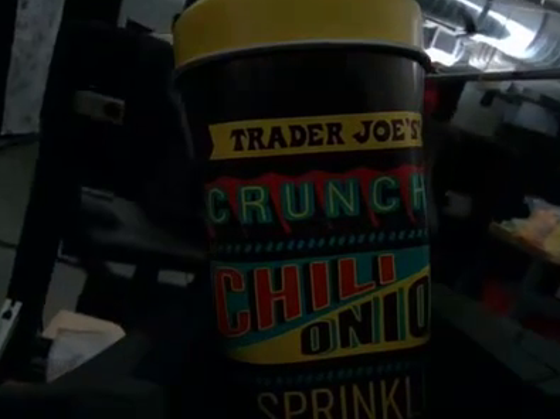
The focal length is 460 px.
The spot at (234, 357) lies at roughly 7.9 cm from the camera.
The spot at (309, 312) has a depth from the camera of 7.4 cm.
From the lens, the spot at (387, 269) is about 7.5 cm away.
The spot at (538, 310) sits 287.5 cm from the camera.
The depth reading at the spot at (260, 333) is 7.6 cm.
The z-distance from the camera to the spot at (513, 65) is 477.1 cm.
